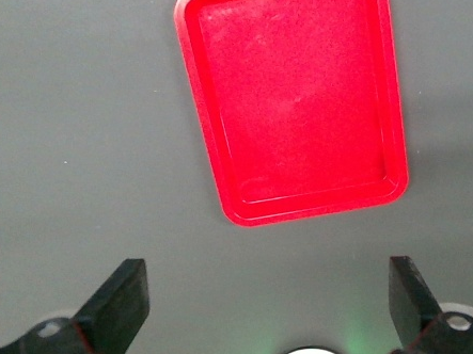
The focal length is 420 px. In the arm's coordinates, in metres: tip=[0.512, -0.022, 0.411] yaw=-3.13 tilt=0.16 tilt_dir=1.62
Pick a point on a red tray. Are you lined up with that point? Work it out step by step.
Red tray: at (288, 48)
Where the gripper would land: (286, 98)
Offset right in the picture ≈ 0.005 m
Offset up in the picture ≈ 0.067 m
Picture right, in the arm's axes = (cos(yaw), sin(yaw)) = (cos(-3.13), sin(-3.13)) = (-1.000, -0.012)
Picture up, in the arm's axes = (-sin(yaw), cos(yaw)) = (0.012, -1.000)
Move = offset right × picture right + offset up × picture up = 0.005 × (-1.000, -0.012) + 0.067 × (0.012, -1.000) = (-0.004, -0.067) m
Target = tip + move = (0.512, -0.022) + (-0.004, -0.067) = (0.508, -0.089) m
Distance to move = √((-0.004)² + (-0.067)²) = 0.067 m
Lined up (within 0.02 m)? 0.067 ≥ 0.02, so no
